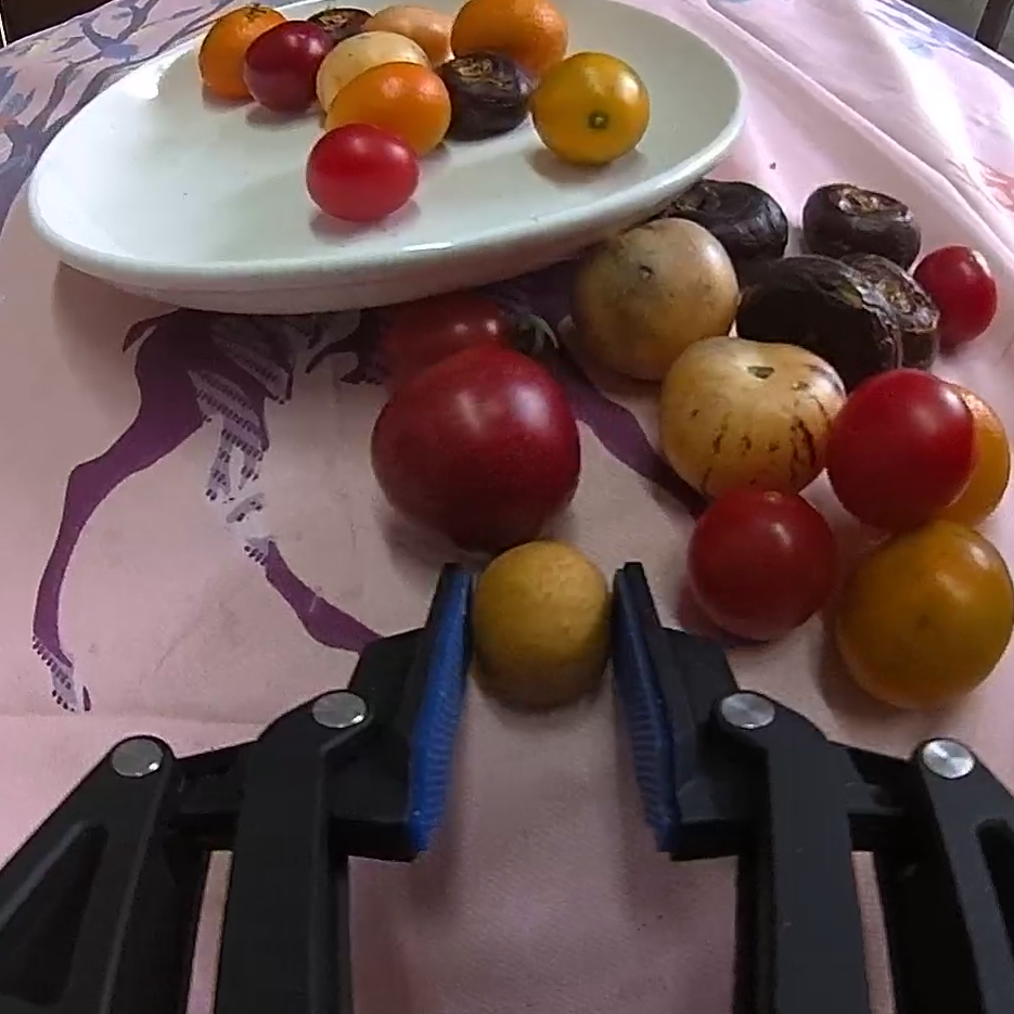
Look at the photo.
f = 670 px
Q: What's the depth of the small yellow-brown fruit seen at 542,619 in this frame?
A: 10.7 cm
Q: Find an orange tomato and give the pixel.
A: 923,612
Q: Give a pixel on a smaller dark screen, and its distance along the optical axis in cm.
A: Not in view
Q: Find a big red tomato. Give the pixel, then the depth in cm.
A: 475,444, 11.4 cm
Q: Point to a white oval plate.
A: 169,217
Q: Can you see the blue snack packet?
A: No
